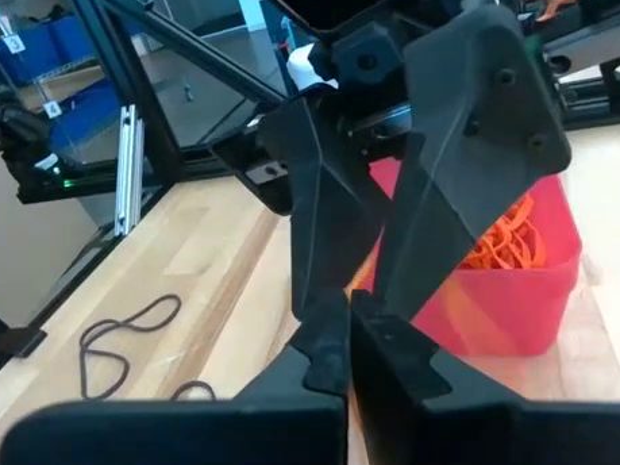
Pick the farther one: the spot at pixel x=196, y=362 or the spot at pixel x=195, y=156.
the spot at pixel x=195, y=156
i need the depth for the spot at pixel x=486, y=207
around 12.8 cm
i need the depth for the spot at pixel x=224, y=242
around 41.5 cm
What distance is the spot at pixel x=19, y=27 from the camera at?
around 260.9 cm
